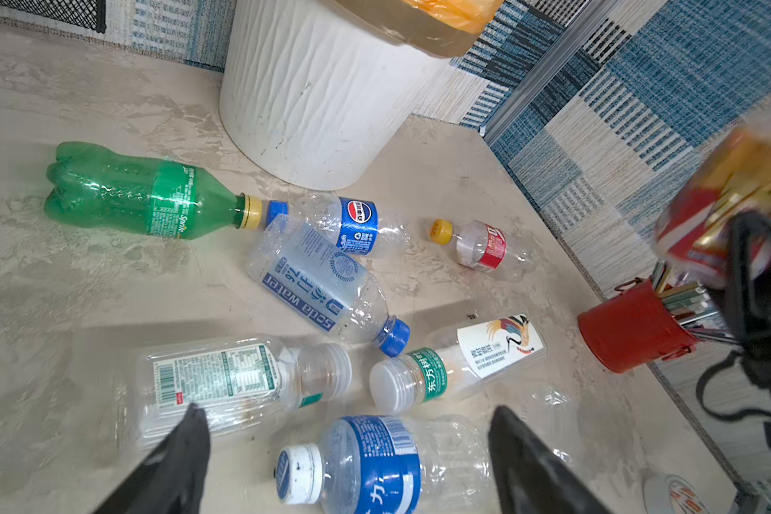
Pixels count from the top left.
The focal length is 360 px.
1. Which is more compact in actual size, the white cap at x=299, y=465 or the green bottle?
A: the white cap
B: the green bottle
A
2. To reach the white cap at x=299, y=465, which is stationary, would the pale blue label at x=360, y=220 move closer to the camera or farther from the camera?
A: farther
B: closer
B
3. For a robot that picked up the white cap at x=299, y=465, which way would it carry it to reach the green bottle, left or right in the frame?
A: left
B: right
A
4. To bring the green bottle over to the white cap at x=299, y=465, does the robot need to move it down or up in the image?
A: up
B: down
B
